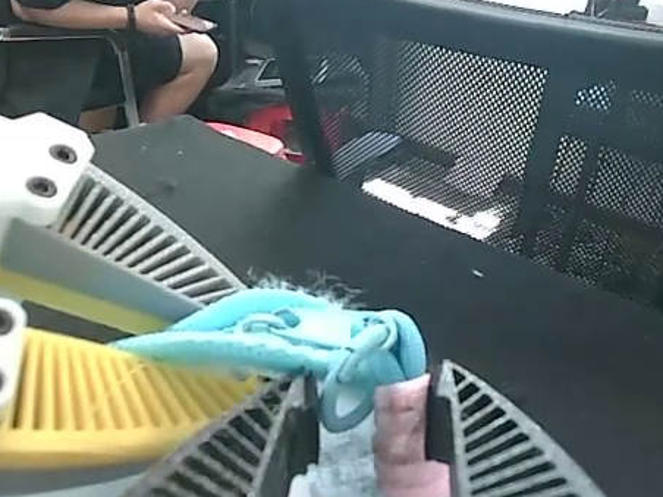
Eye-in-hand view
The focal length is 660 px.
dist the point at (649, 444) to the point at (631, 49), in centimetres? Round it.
27
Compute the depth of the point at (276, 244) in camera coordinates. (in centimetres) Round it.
53
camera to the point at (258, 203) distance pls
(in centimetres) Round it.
58
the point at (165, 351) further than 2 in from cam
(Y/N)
Y
